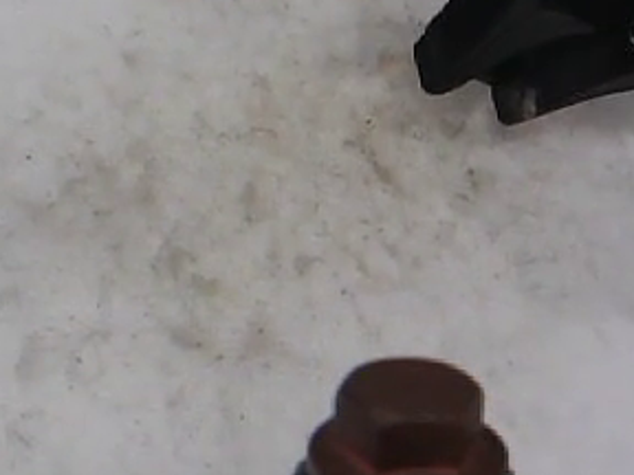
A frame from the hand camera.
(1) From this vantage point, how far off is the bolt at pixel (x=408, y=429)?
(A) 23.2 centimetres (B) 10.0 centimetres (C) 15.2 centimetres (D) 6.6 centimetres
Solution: B
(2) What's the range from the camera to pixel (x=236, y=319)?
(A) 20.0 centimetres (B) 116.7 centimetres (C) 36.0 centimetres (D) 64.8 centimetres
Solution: C
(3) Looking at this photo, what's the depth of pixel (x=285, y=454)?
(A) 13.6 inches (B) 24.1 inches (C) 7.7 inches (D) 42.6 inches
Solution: A
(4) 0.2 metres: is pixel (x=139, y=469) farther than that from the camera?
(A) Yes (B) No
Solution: A
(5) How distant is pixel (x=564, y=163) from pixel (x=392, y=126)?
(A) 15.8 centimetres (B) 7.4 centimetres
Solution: B
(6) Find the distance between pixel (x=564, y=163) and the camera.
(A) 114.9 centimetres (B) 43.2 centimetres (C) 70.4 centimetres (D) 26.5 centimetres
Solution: B
